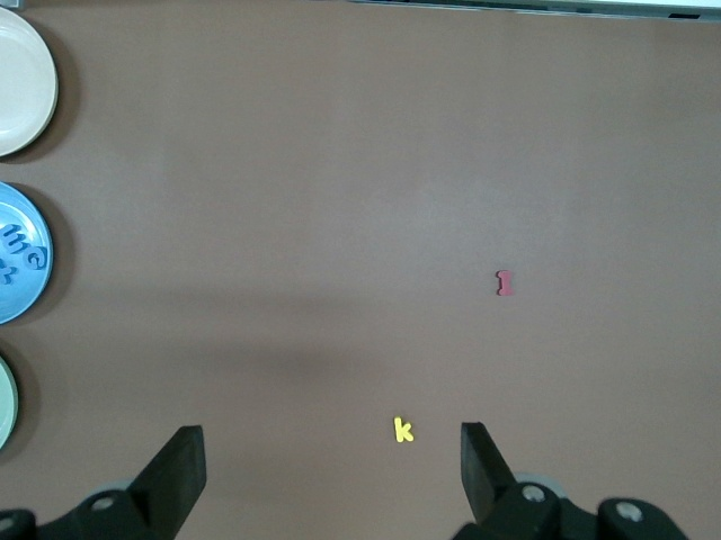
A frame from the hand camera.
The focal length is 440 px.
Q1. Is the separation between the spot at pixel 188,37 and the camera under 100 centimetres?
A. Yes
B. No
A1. A

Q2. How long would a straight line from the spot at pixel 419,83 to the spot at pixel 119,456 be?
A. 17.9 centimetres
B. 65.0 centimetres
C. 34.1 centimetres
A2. B

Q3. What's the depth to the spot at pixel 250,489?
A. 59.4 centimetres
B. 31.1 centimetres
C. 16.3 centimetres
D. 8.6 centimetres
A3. A

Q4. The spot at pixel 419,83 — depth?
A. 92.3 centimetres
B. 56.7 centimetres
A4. B

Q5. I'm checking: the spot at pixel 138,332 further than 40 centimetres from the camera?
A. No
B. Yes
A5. B

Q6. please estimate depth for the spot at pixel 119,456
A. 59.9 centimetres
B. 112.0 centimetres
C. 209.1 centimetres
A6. A

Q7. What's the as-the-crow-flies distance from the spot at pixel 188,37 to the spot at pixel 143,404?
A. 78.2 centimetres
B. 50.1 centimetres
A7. B

